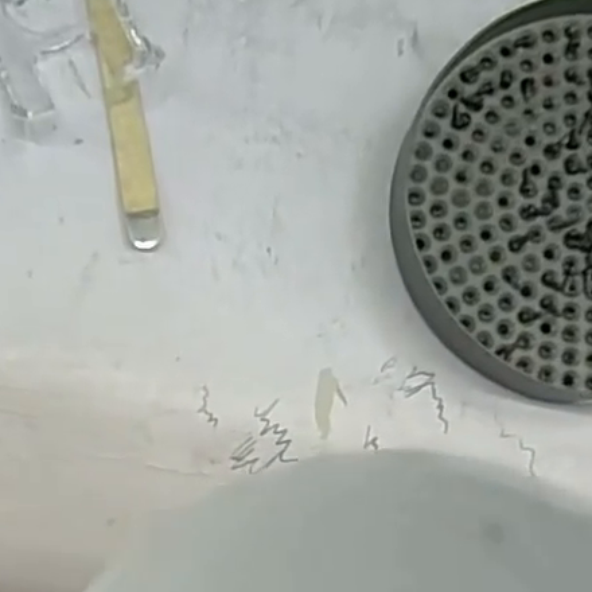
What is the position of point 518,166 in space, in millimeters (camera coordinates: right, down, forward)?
(63, -36, 256)

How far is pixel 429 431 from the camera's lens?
245 millimetres

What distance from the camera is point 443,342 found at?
0.252 meters

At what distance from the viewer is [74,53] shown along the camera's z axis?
262 mm

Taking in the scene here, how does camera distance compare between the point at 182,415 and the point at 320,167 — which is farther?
the point at 320,167

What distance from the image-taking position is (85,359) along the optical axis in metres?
0.238

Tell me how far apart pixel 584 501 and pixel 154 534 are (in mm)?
125

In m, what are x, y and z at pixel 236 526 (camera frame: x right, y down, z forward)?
(-0.017, 0.067, 0.232)

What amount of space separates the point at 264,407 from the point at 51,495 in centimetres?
6.7

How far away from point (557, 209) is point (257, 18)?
107 mm

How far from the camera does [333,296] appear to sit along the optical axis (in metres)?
0.252

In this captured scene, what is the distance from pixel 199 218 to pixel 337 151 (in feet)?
0.153

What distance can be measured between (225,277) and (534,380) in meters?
0.094

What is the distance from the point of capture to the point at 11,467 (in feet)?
0.753

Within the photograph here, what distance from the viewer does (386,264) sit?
256mm

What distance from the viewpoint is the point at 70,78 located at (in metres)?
0.260

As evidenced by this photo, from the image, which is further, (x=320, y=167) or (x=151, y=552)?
(x=320, y=167)

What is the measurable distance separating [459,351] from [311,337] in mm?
44

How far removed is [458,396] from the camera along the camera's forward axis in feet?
0.813

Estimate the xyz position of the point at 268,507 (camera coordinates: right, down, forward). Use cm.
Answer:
(-0.8, 6.2, 23.5)

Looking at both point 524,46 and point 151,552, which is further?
point 524,46
